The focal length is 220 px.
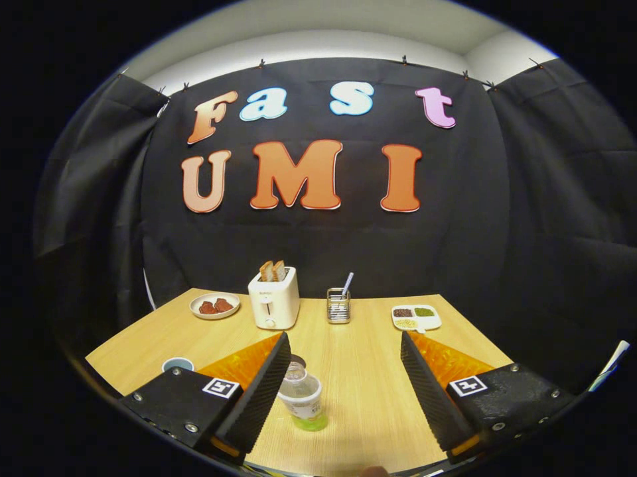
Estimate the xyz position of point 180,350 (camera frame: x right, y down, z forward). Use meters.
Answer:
(-0.368, 0.314, 0.398)

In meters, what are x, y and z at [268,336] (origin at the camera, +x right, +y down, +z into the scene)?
(-0.139, 0.290, 0.509)

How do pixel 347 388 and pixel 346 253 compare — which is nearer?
pixel 347 388

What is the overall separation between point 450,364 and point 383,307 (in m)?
0.628

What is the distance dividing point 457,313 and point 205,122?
1.388 meters

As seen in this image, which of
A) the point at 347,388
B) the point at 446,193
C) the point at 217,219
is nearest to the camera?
the point at 347,388

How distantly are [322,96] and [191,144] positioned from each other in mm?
651

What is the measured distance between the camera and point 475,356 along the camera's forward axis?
32.8 centimetres

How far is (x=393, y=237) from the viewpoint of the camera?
741 millimetres

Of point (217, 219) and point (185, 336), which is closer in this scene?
point (185, 336)

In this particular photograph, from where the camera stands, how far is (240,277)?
847mm

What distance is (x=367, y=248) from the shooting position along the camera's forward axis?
0.755 metres

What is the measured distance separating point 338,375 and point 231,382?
385 mm

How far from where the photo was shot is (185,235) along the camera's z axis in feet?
2.875

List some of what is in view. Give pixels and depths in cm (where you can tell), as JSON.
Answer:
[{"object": "utensil", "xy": [348, 285]}, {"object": "small clear bottle", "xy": [302, 397]}, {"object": "divided dish", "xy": [416, 318], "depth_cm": 55.1}, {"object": "wooden table", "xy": [354, 371], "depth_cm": 36.9}]

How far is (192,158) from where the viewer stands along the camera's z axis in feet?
2.723

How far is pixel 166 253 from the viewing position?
90.5 centimetres

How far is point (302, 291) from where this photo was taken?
31.67 inches
